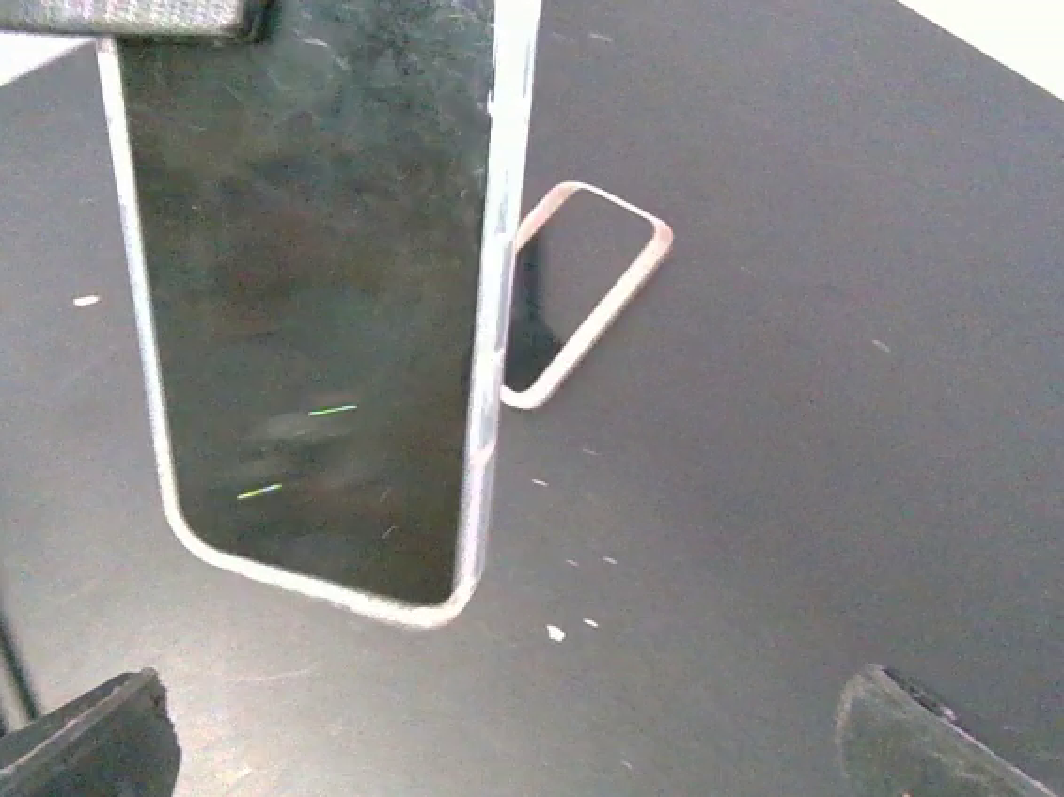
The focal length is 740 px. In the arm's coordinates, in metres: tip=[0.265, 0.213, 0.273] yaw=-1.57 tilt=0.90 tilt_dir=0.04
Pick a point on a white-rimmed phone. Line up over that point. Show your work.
White-rimmed phone: pixel (318, 177)
Where the gripper would land: (530, 779)
Offset right in the image ≈ -0.032 m
Offset up in the image ≈ 0.088 m
Image right, in the arm's axes = (cos(yaw), sin(yaw)) = (cos(-1.57), sin(-1.57)) = (0.001, -1.000)
Image up, in the arm's axes = (-sin(yaw), cos(yaw)) = (1.000, 0.001)
Move = offset right × image right + offset up × image up = -0.032 × (0.001, -1.000) + 0.088 × (1.000, 0.001) = (0.088, 0.032) m
Goal = tip + move = (0.265, 0.213) + (0.088, 0.032) = (0.353, 0.245) m
Distance to move = √(0.088² + 0.032²) = 0.094 m
Lined up already (within 0.02 m)? 0.094 ≥ 0.02, so no
